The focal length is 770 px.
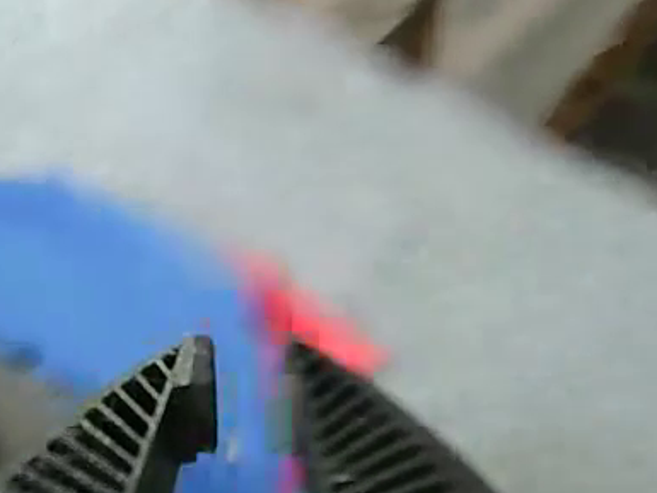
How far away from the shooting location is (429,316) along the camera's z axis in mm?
371

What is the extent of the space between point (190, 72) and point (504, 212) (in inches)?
7.11

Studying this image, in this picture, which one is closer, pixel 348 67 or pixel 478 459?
pixel 478 459

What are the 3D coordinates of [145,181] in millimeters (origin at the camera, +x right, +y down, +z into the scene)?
(-91, -32, 381)

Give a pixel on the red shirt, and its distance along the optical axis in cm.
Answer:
(309, 319), 36.0 cm

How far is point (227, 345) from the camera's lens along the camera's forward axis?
34.2 cm

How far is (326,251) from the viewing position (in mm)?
378

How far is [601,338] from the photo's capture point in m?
0.38

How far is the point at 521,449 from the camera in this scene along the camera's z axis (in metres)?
0.35

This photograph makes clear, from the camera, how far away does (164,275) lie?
35.2 cm

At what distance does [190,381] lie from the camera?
118 millimetres

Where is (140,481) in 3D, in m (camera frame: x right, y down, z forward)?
(-0.024, 0.030, 0.098)

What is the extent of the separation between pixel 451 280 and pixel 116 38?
0.729ft

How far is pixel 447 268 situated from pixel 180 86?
169 millimetres

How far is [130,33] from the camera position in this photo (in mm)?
421

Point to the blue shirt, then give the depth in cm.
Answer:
[62, 280], 34.0 cm

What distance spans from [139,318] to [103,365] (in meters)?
0.03
